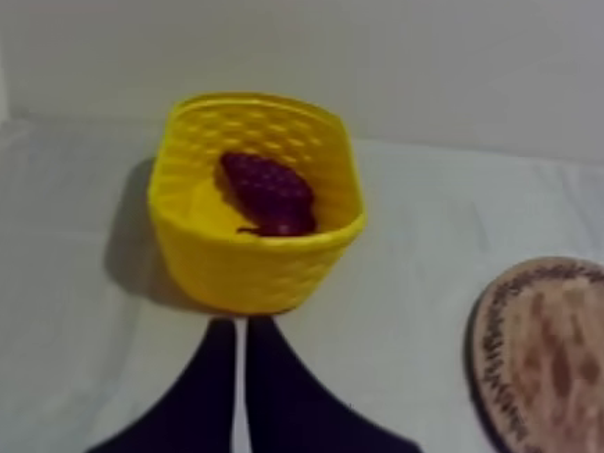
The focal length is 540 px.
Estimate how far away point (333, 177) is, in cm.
57.0
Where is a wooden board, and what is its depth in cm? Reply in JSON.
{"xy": [567, 409], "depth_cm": 41.7}
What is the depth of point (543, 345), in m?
0.477
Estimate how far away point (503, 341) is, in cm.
47.8
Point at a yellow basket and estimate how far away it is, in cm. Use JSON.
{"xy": [250, 274], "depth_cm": 45.4}
